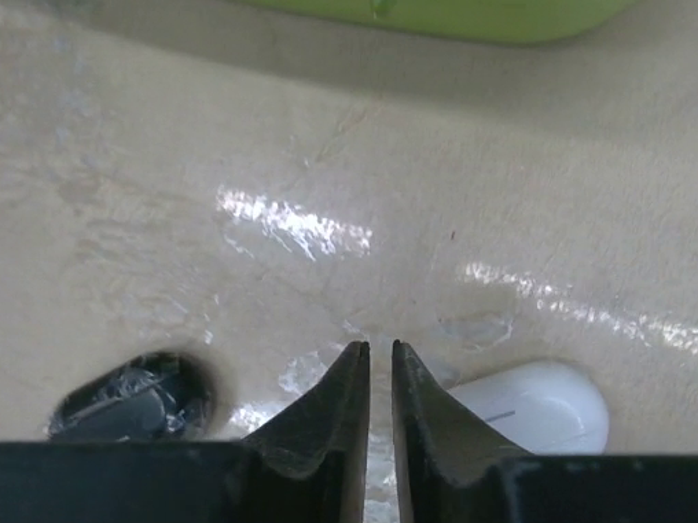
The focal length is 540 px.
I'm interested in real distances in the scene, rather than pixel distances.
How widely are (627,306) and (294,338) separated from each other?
0.124m

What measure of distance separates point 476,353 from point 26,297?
0.640ft

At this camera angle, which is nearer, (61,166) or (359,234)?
(359,234)

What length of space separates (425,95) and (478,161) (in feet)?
0.110

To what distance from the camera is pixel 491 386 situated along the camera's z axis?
0.585 feet

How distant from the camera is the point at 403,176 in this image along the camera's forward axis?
0.686ft

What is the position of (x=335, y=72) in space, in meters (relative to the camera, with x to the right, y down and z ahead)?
(-0.005, -0.075, 0.219)

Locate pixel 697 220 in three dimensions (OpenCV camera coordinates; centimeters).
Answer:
(12.3, -1.5, 18.3)

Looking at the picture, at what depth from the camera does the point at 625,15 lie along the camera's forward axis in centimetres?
19.5

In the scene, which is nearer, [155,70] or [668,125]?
[668,125]

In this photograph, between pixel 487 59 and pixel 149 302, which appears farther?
pixel 149 302

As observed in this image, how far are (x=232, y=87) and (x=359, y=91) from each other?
0.176 feet

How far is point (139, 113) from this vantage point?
0.238 m

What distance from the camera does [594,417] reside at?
0.539ft

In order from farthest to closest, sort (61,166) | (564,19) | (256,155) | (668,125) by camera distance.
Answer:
(61,166), (256,155), (668,125), (564,19)

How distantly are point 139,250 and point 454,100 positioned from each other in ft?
0.467

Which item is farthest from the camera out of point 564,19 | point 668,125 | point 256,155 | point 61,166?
point 61,166

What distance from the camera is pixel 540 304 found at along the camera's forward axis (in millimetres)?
193

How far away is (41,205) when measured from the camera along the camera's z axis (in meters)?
0.246

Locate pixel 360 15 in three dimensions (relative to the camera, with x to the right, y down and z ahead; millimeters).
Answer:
(4, -89, 199)

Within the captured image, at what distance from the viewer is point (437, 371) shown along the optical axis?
19.9 centimetres

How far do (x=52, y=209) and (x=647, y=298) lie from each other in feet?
0.805

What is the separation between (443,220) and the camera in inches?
8.03
